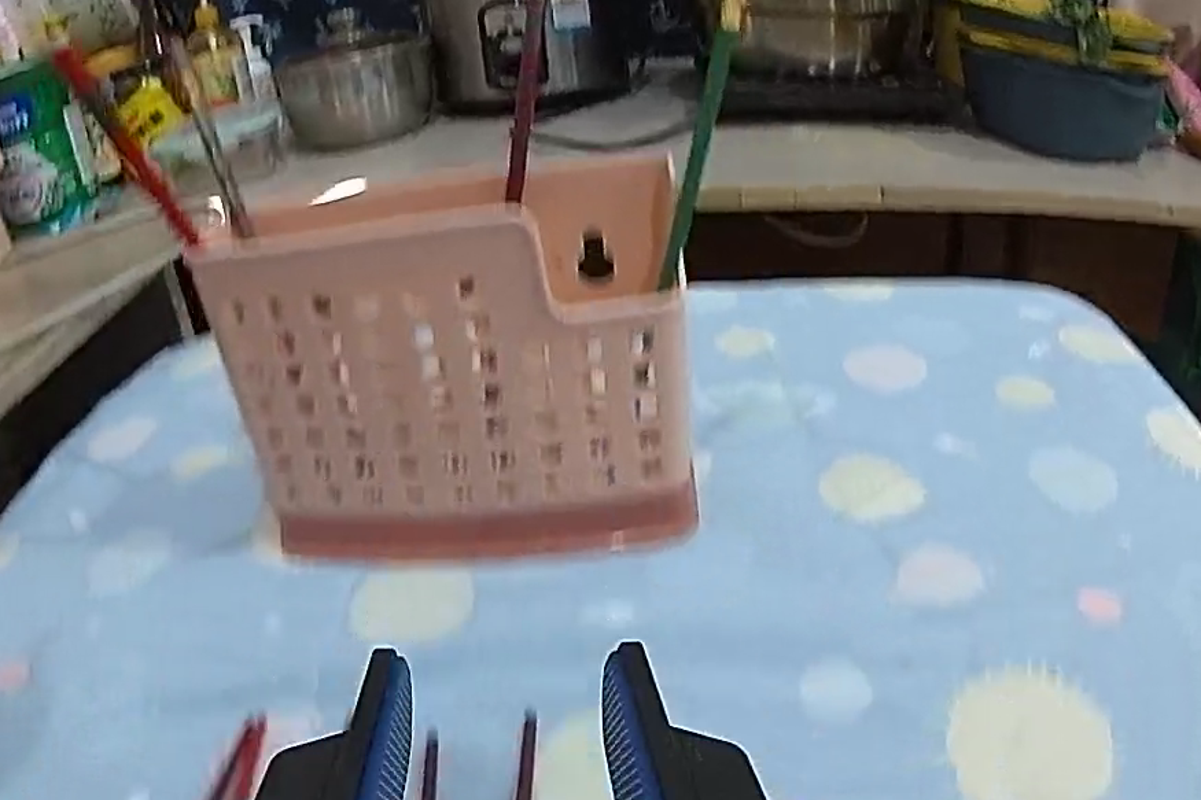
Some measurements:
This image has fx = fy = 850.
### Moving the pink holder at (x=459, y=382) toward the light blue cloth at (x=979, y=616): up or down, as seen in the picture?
down

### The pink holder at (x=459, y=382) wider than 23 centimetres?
No.

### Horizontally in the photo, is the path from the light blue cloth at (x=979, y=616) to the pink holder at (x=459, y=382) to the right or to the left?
left

